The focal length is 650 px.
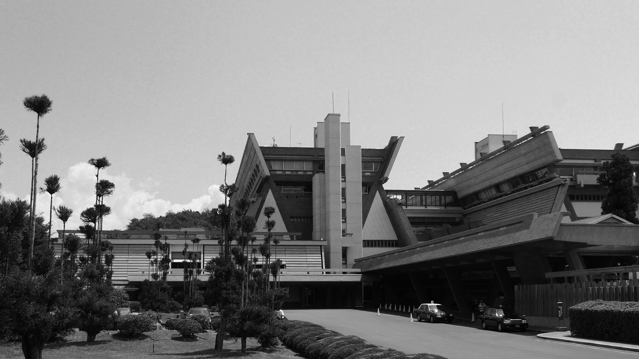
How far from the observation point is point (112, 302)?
30.5 metres

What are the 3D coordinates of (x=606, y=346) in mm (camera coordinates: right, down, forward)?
(11862, 6905, 26805)

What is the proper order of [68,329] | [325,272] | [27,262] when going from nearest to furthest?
1. [68,329]
2. [27,262]
3. [325,272]

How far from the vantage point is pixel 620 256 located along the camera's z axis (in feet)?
153

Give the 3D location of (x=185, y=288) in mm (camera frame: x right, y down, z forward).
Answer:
(-14565, 11837, 69957)

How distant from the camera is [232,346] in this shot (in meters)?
29.3

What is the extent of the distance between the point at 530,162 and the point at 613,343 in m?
48.2

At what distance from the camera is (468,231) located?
4596 cm

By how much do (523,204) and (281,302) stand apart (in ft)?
124

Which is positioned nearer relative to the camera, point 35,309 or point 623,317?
point 35,309

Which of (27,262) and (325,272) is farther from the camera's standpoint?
(325,272)

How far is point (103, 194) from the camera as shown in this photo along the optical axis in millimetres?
39323

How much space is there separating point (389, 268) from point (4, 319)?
2215 inches

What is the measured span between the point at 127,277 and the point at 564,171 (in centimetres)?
5408

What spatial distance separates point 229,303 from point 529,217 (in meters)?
19.8

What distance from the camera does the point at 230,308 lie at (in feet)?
86.6

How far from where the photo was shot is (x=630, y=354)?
78.9 ft

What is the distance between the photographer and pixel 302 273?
248ft

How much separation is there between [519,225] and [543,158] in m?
34.8

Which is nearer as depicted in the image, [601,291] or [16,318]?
[16,318]

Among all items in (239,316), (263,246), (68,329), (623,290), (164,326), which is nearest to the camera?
(68,329)

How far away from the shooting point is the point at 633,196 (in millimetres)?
56774

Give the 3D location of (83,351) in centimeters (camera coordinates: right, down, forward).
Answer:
(-979, 714, 2661)
